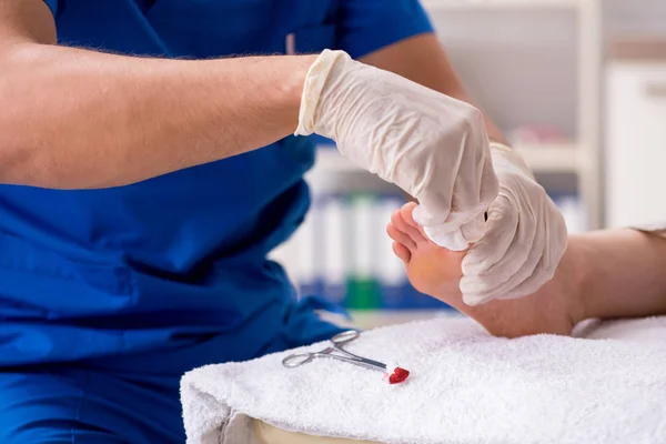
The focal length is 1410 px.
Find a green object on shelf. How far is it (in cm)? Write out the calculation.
Location: (362, 253)
Edges: (362, 192), (363, 309)
Apparent span = sqrt((363 - 362)**2 + (309 - 192)**2) = 117 px
Real span ~ 29.2 cm
Depth = focal length * real span / apparent span = 1410 * 29.2 / 117 = 351.9 cm
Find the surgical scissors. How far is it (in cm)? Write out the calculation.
Location: (330, 352)
Edges: (282, 360), (385, 364)
Apparent span = sqrt((385 - 282)**2 + (364 - 360)**2) = 103 px
Real span ~ 10.5 cm
Depth = focal length * real span / apparent span = 1410 * 10.5 / 103 = 143.7 cm
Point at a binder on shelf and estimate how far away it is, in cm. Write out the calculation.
Location: (389, 260)
Edges: (383, 197), (394, 309)
Apparent span = sqrt((394 - 383)**2 + (309 - 197)**2) = 113 px
Real span ~ 28.3 cm
Depth = focal length * real span / apparent span = 1410 * 28.3 / 113 = 353.1 cm
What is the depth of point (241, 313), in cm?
174.8
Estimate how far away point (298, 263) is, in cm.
357.7
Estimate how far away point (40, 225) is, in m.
1.685
